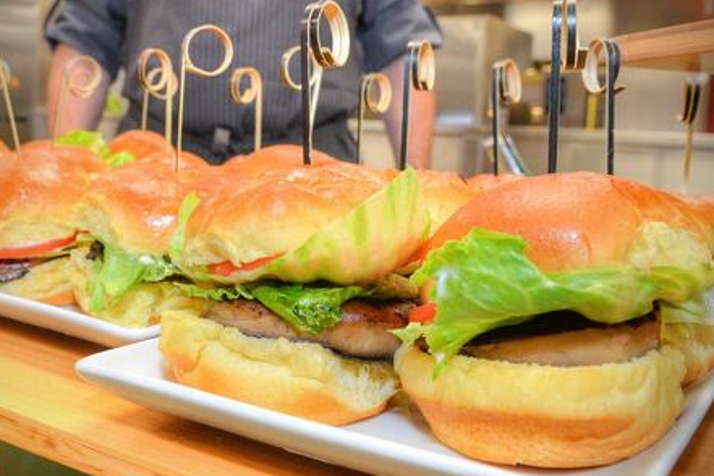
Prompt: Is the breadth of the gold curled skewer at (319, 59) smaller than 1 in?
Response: yes

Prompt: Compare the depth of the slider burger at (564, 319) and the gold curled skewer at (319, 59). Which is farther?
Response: the gold curled skewer

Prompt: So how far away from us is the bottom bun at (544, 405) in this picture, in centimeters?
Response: 30.9 cm

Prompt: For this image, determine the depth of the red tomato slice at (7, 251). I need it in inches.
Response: 19.5 in

